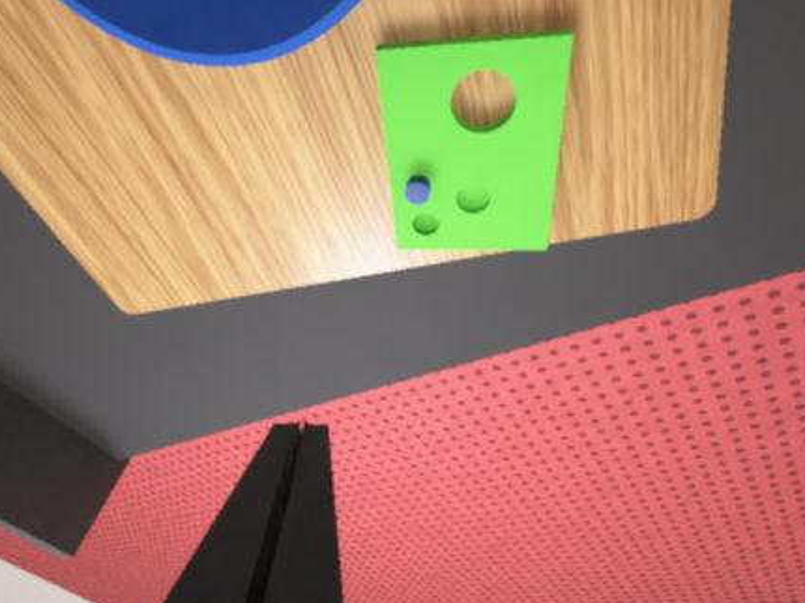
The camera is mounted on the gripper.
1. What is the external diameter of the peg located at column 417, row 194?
0.014 meters
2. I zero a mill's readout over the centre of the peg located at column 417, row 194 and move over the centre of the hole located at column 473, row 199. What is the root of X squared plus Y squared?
0.032 meters
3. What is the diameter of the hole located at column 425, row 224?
0.016 meters
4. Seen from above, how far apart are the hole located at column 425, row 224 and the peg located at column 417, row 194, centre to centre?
0.026 meters
